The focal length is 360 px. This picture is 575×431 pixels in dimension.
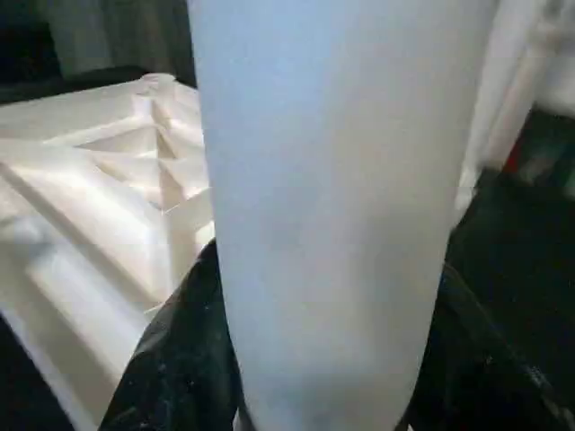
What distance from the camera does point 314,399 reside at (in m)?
0.067

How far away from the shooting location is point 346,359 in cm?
6.3

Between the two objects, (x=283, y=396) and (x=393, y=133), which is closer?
(x=393, y=133)

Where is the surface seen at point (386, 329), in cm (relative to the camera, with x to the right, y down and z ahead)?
(1.7, 2.0, 6.2)

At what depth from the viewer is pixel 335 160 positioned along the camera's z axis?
0.048 metres

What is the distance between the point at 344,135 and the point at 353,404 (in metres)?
0.052

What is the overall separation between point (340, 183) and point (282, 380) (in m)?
0.041

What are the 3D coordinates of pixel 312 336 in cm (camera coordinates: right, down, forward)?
(0.4, 2.0, 6.1)

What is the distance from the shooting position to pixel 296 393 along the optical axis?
0.222 feet

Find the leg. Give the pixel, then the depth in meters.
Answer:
(333, 136), 0.046 meters

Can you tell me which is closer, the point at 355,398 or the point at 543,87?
the point at 355,398

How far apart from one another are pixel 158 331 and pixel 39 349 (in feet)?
0.749

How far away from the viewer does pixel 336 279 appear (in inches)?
2.21

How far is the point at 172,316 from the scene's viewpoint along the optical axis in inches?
2.67

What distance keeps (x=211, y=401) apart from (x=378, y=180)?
0.052 meters

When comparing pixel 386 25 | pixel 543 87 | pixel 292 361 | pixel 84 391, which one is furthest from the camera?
pixel 543 87

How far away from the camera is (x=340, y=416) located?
69mm

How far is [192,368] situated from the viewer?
62 millimetres
